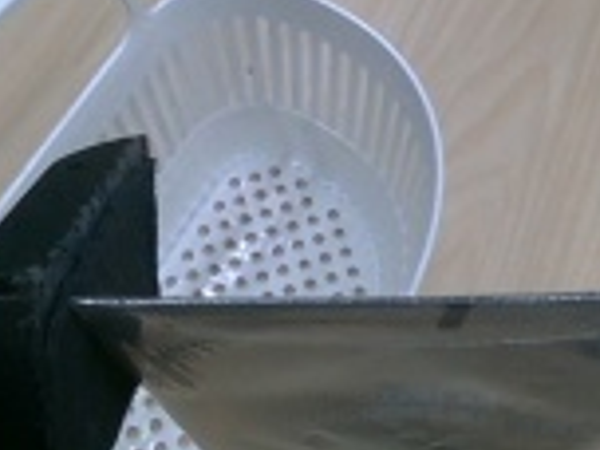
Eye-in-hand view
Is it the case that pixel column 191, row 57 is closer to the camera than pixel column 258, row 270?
Yep
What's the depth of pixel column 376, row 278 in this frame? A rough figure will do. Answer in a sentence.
The z-distance from the camera to pixel column 376, row 278 is 0.33 m.
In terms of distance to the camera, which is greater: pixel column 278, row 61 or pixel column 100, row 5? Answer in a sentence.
Of pixel column 278, row 61 and pixel column 100, row 5, the one sitting further away is pixel column 100, row 5.
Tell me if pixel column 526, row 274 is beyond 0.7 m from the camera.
Nope
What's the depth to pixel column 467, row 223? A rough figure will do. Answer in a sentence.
The estimated depth of pixel column 467, row 223 from the camera is 0.34 m.
